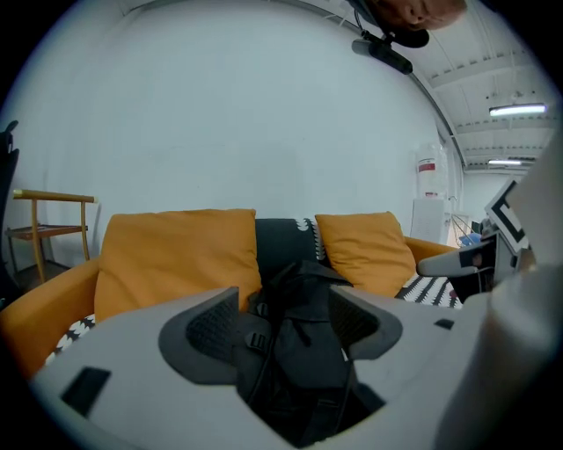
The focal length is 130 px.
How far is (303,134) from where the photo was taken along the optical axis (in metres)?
0.53

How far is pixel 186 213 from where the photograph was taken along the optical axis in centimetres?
34.1

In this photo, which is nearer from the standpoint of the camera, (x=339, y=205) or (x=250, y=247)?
(x=250, y=247)

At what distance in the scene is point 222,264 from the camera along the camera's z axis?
292mm

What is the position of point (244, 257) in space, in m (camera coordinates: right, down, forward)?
(-0.099, 0.088, 0.328)

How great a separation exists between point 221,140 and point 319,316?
0.67 m

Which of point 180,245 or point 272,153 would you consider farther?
point 272,153

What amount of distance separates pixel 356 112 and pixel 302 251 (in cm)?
86.1

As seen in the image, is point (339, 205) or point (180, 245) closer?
point (180, 245)

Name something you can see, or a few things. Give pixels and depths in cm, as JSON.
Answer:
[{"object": "thin strap", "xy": [254, 340], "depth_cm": 19.7}]

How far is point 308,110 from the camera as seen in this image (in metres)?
0.52

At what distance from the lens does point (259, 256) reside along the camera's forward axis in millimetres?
435

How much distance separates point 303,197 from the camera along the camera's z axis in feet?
1.85

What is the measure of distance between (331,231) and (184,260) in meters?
0.45

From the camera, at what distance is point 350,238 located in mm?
435

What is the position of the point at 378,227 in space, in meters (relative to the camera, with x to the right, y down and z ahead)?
(0.395, 0.015, 0.478)

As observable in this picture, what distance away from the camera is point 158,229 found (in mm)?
277

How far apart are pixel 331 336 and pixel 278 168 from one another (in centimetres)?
57.3
